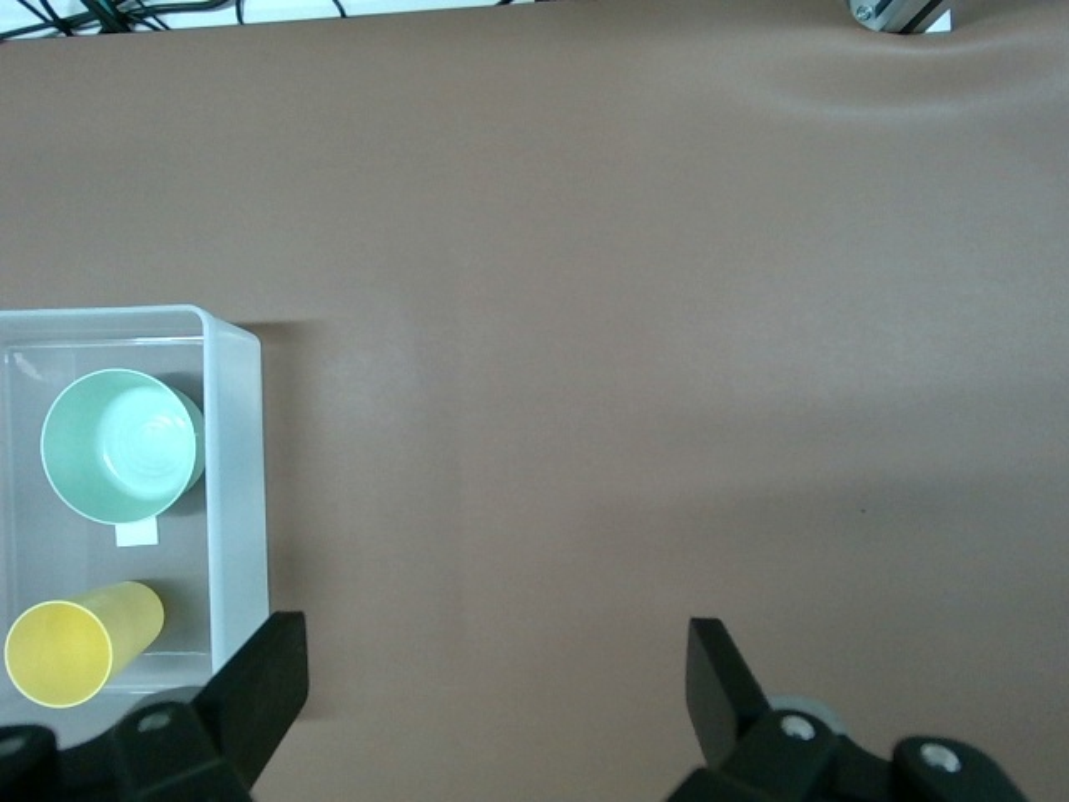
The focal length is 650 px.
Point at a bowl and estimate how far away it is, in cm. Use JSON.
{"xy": [117, 440], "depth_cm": 53.9}
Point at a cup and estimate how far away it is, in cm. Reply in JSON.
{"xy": [75, 642], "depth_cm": 48.7}
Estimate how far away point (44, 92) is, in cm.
53.5
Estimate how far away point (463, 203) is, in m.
0.533
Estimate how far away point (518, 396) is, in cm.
53.4
